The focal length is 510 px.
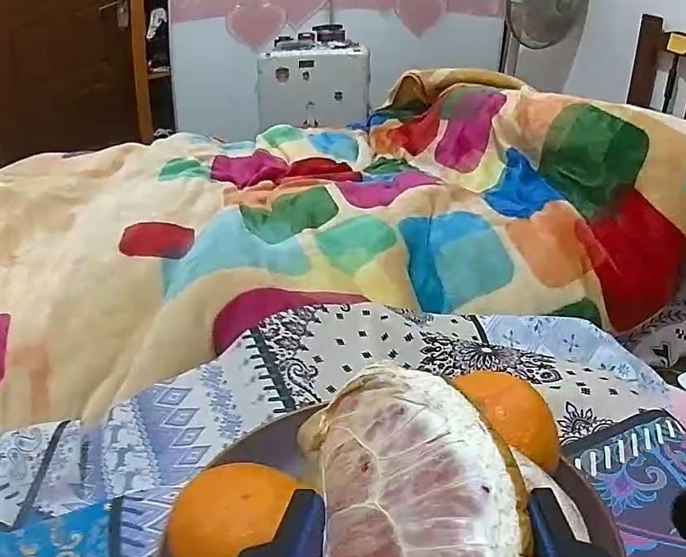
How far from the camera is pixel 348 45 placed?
1.581 meters

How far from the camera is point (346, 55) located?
1527mm

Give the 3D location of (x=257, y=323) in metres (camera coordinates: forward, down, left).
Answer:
(0.382, 0.033, 0.065)

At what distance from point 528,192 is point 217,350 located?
44.8 centimetres

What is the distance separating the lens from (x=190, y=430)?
0.348 meters

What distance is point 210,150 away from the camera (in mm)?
872

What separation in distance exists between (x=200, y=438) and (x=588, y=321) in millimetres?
396

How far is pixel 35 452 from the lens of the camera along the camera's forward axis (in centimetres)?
32.4

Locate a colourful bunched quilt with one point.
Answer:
[260, 239]

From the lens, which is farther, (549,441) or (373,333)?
(373,333)

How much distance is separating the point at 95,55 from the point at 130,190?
1914 millimetres

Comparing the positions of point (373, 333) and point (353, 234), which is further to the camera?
point (353, 234)

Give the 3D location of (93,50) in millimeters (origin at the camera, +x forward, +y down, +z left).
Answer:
(2044, -1131, 1217)

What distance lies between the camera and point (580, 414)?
252 millimetres

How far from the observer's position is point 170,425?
13.81 inches

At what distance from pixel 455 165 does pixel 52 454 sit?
705 millimetres

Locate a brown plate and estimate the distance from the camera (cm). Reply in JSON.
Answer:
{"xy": [598, 510], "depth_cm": 18.1}

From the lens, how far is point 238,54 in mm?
1777

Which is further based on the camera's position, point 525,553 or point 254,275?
point 254,275
